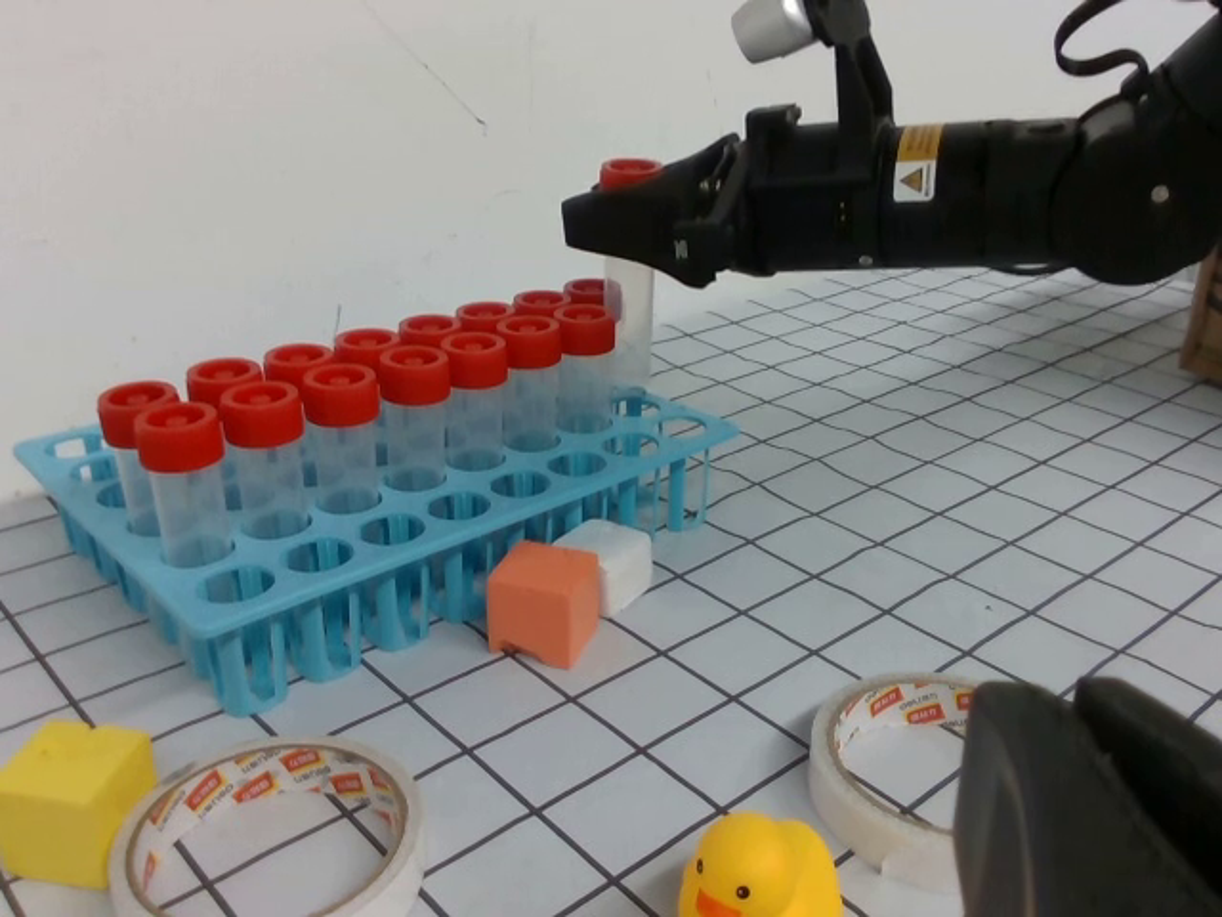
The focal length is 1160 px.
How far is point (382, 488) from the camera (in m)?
0.501
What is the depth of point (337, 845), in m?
0.384
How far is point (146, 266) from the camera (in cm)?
62.2
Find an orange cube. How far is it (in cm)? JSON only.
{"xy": [545, 593], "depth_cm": 46.7}
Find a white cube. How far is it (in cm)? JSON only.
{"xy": [625, 549], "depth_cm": 51.0}
